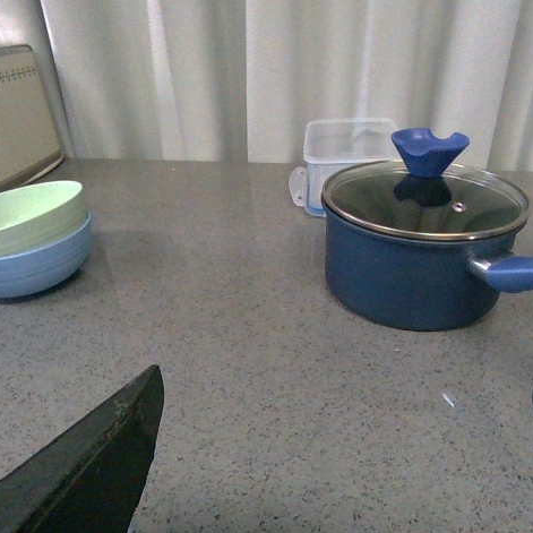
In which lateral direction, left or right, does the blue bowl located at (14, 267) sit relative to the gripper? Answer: left
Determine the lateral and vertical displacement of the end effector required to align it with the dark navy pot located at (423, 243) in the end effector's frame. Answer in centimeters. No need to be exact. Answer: 7 right, 7 down
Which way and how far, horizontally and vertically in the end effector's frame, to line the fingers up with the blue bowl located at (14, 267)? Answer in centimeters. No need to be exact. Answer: 24 left, 10 down
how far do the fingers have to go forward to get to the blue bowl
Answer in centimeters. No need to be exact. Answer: 24
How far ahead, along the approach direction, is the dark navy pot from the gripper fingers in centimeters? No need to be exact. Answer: 20
